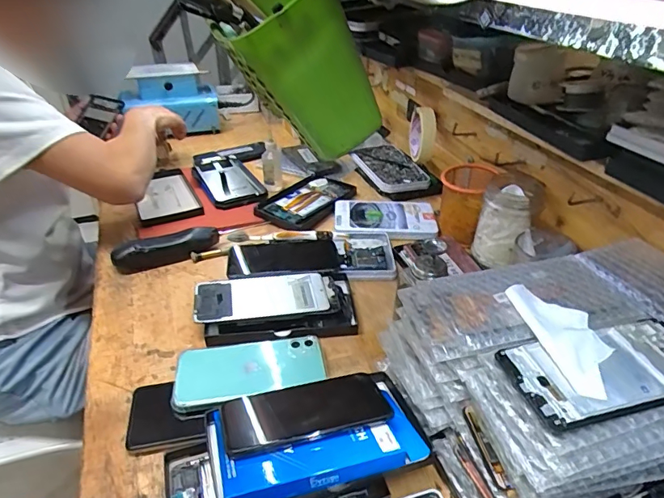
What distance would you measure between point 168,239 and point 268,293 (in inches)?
7.08

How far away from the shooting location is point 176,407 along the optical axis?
43.8 centimetres

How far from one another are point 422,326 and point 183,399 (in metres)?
0.23

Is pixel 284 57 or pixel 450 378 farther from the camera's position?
pixel 450 378

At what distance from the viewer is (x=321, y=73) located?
30.6cm

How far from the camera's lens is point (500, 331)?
1.233ft

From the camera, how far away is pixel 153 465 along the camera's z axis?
40.5cm

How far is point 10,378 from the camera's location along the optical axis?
667mm

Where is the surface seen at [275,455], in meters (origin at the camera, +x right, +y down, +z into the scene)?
(-0.044, 0.160, 0.361)

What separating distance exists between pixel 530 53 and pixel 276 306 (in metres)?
0.41

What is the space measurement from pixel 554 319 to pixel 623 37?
25.0 centimetres

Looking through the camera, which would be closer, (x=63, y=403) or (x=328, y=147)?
(x=328, y=147)

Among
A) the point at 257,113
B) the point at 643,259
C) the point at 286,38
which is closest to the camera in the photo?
the point at 286,38

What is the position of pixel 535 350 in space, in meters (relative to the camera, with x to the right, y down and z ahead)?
(0.154, 0.077, 0.353)

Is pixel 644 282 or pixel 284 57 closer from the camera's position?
pixel 284 57

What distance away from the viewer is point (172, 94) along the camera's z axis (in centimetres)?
94.7

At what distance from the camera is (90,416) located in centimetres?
44.2

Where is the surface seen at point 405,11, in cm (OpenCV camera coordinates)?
(12.7, -40.9, 80.2)

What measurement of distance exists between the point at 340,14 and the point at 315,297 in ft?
1.12

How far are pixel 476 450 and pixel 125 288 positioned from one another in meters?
0.46

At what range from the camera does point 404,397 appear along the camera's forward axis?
44.9cm

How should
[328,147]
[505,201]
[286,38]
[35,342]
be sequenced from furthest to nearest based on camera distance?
1. [35,342]
2. [505,201]
3. [328,147]
4. [286,38]

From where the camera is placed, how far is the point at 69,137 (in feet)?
1.83
